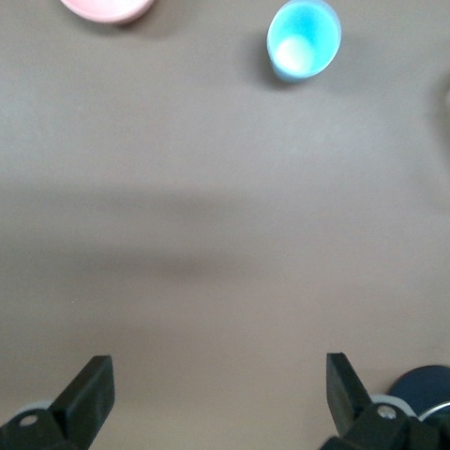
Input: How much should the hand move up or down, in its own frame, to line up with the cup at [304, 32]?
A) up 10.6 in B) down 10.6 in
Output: A
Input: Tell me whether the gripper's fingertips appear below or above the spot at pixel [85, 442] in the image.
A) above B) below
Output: A
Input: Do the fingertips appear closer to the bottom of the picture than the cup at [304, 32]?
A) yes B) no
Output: A
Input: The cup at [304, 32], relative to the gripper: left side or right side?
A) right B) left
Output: A
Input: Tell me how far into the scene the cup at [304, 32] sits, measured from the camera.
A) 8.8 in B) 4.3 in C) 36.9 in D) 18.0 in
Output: D
